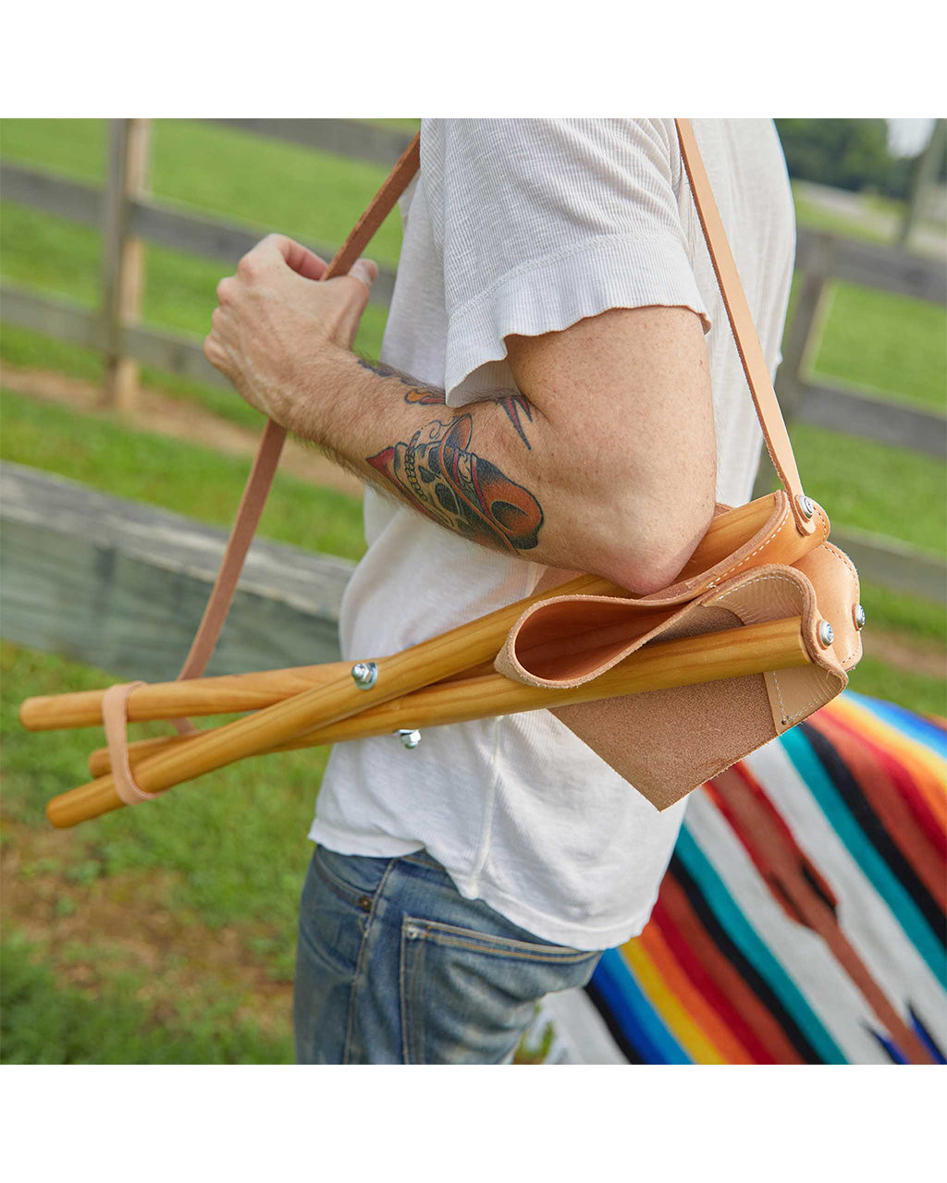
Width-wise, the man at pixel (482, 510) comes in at 36 centimetres.
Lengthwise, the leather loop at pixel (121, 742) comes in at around 10 centimetres.
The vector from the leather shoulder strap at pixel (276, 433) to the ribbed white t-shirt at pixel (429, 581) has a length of 17 centimetres.
